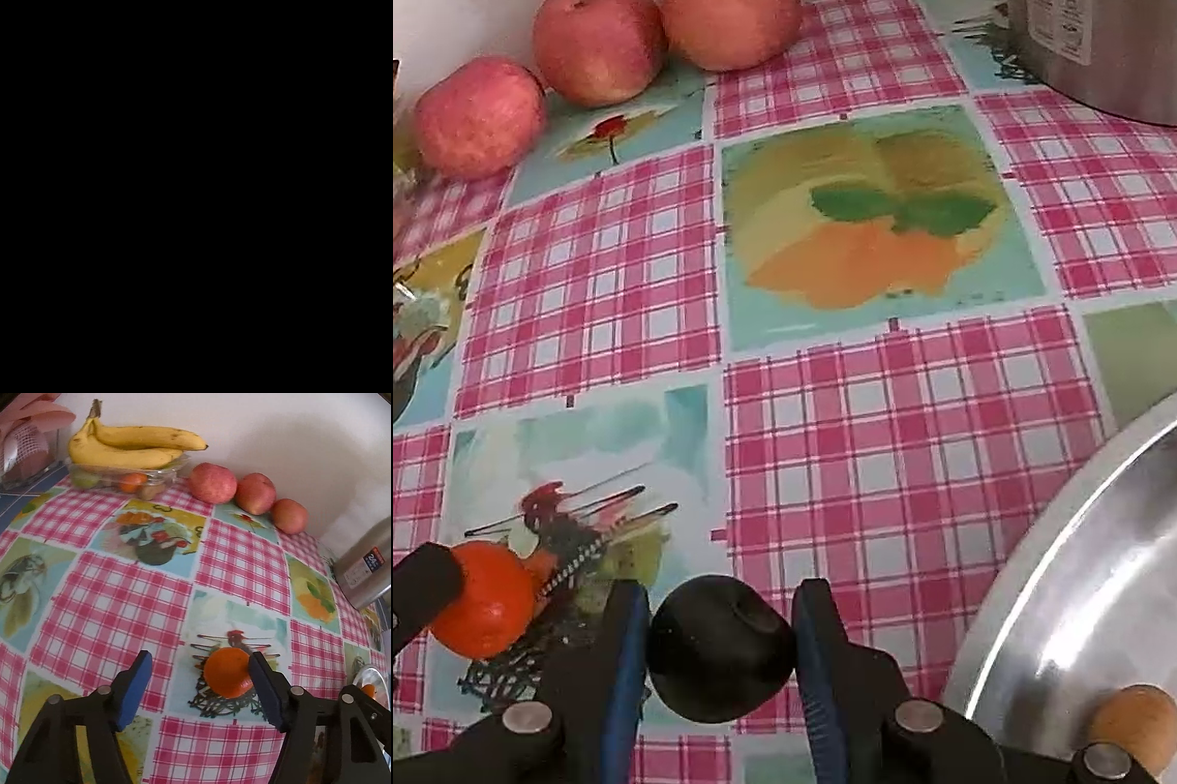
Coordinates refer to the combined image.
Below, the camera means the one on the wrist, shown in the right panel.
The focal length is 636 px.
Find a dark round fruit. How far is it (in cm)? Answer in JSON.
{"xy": [723, 672], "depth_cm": 10.7}
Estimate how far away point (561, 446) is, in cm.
23.3
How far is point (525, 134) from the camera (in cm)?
31.6
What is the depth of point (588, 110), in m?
0.34
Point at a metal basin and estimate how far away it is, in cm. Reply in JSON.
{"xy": [1037, 554], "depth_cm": 13.2}
